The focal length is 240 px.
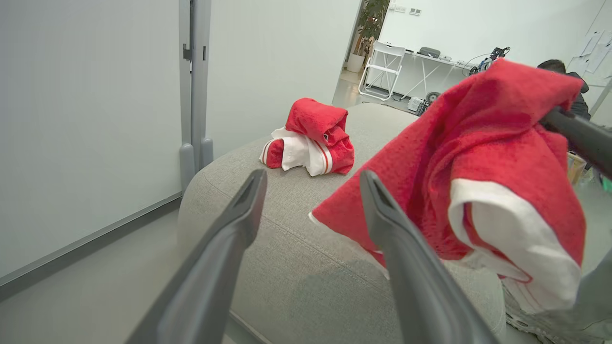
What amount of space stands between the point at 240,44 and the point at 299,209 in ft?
1.85

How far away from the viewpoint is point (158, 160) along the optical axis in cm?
60.8

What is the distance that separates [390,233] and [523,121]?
120 millimetres

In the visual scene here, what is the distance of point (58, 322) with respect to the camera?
1.367 ft

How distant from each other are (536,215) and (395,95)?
4165 mm

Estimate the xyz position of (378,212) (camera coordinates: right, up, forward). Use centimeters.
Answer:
(2.4, -1.7, 8.0)

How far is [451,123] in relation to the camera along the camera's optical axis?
148mm

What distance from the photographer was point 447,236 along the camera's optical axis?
156 millimetres

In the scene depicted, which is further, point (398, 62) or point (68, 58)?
point (398, 62)

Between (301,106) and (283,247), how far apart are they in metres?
0.23

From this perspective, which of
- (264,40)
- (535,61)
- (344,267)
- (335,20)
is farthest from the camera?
(535,61)

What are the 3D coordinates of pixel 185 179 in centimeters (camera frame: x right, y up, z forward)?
(-37.2, -5.0, 70.1)

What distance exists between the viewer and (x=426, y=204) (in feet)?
0.53

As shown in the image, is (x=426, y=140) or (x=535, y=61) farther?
(x=535, y=61)

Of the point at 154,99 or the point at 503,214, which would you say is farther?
the point at 154,99

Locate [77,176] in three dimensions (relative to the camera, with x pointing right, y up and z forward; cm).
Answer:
(-47.1, -2.7, 45.4)

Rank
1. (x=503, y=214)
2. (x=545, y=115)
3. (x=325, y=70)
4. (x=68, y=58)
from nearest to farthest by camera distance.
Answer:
1. (x=503, y=214)
2. (x=545, y=115)
3. (x=68, y=58)
4. (x=325, y=70)

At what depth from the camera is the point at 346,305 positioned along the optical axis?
0.972 ft

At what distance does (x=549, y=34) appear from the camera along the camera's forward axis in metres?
2.62

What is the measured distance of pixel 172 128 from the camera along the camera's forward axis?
0.61 meters

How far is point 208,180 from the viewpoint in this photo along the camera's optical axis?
16.05 inches

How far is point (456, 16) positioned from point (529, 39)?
0.93 meters

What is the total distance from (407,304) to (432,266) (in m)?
0.01
